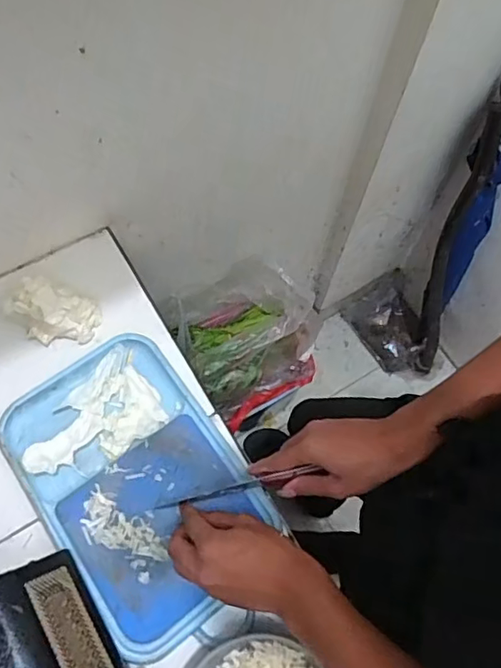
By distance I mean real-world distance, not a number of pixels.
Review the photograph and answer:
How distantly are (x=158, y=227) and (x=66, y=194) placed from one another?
0.18m

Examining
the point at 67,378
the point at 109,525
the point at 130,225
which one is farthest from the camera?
the point at 130,225

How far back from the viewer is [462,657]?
0.38 metres

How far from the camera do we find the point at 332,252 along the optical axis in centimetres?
116.3

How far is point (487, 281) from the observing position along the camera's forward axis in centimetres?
123.3

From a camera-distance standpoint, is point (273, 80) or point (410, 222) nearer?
point (273, 80)

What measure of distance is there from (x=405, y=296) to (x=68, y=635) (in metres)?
1.27

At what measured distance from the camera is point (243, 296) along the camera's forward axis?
1138 mm

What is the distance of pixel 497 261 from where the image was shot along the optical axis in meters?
1.18

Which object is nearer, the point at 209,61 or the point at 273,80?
the point at 209,61

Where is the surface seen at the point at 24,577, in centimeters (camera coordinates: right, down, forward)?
(-19.7, 21.0, 49.5)

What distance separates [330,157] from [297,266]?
32.8 cm

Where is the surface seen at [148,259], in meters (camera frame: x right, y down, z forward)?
(-0.157, -0.116, 0.842)

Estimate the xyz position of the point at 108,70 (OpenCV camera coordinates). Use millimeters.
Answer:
(-140, -261, 523)

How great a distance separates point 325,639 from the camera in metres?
0.45

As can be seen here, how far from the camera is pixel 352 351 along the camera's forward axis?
1.50m

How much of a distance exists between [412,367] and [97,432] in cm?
105.8

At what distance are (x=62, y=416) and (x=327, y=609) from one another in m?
0.35

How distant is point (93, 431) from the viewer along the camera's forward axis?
619 mm

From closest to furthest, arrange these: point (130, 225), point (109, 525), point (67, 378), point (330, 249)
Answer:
point (109, 525)
point (67, 378)
point (130, 225)
point (330, 249)

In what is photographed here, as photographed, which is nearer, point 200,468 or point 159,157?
point 200,468

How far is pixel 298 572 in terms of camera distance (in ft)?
1.56

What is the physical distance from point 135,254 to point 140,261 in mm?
23
